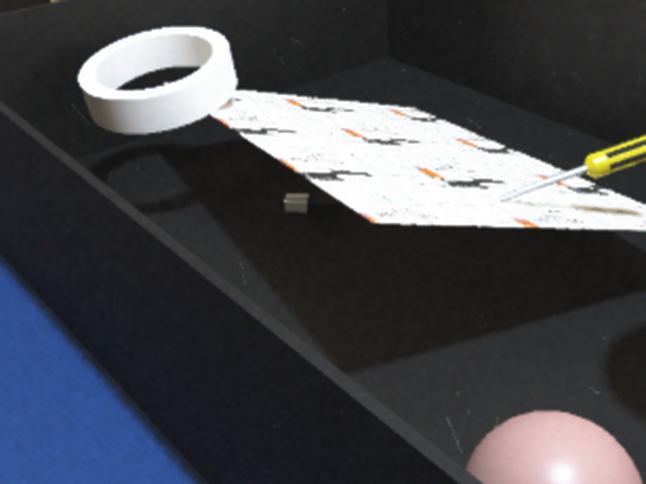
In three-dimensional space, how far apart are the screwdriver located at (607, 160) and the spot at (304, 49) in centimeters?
The direct distance between the screwdriver located at (607, 160) and the spot at (304, 49) works out to 37 cm.

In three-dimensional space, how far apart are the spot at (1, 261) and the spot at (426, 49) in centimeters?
The direct distance between the spot at (1, 261) and the spot at (426, 49) works out to 40 cm.

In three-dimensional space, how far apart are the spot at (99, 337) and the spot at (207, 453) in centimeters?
The direct distance between the spot at (99, 337) and the spot at (207, 453) works out to 10 cm.

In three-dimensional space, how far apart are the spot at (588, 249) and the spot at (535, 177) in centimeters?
The direct distance between the spot at (588, 249) and the spot at (535, 177) works out to 5 cm.

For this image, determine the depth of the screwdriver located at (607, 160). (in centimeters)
The camera depth at the screwdriver located at (607, 160) is 46 cm.

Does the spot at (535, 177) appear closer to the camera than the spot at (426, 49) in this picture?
Yes.

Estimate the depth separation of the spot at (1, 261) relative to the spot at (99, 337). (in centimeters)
The depth gap between the spot at (99, 337) and the farther spot at (1, 261) is 11 cm.

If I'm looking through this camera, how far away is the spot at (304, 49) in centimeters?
In this image, the depth of the spot at (304, 49) is roughly 77 cm.

